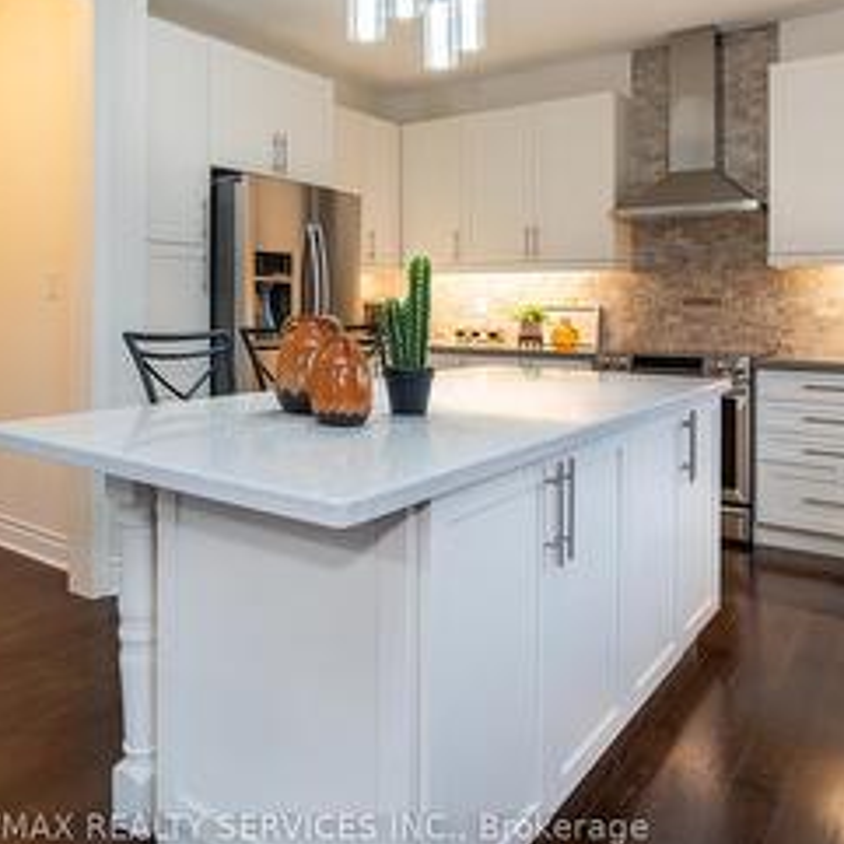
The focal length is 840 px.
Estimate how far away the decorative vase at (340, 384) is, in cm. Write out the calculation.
Opposite edges: (340, 331), (340, 427)
True size ≈ 21.0 cm
Size in the image = 427 - 331 = 96 px
Distance from the camera = focal length · true size / size in the image = 840 · 21.0 / 96 = 183.8 cm
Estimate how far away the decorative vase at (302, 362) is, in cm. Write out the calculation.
Opposite edges: (321, 315), (286, 411)
True size ≈ 24.3 cm
Size in the image = √((321 - 286)² + (411 - 315)²) = 102 px
Distance from the camera = focal length · true size / size in the image = 840 · 24.3 / 102 = 200.1 cm
